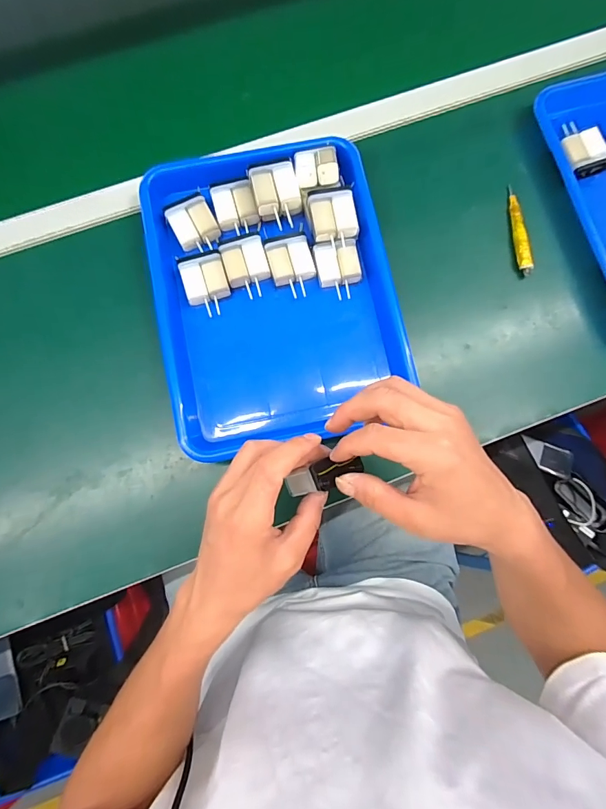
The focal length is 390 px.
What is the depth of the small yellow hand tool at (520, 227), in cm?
46.9
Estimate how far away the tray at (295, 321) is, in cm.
42.8
